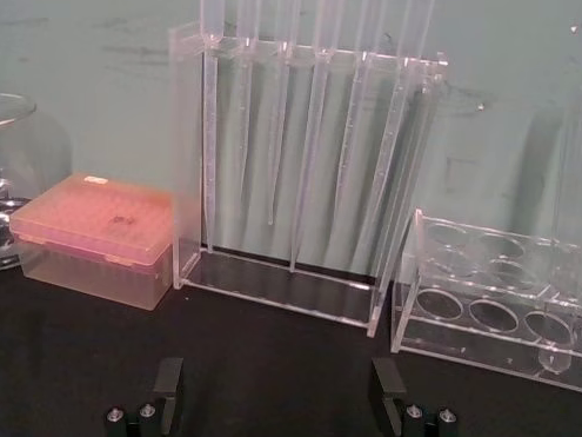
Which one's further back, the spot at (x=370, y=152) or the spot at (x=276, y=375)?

Of the spot at (x=370, y=152) and the spot at (x=276, y=375), the more distant from the viewpoint is the spot at (x=370, y=152).

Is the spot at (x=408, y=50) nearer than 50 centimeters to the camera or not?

Yes.

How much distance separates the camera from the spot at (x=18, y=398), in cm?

The camera is separated from the spot at (x=18, y=398) by 25.0 centimeters.

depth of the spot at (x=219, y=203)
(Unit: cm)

The estimated depth of the spot at (x=219, y=203) from the camera is 37.9 centimeters.

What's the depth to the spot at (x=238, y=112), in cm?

The range from the camera to the spot at (x=238, y=112) is 33.9 centimeters.

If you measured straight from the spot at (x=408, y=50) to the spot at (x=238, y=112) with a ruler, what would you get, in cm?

Straight-line distance, the spot at (x=408, y=50) to the spot at (x=238, y=112): 12.3 centimeters.

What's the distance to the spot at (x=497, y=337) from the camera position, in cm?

The distance from the camera to the spot at (x=497, y=337) is 30.5 centimeters.

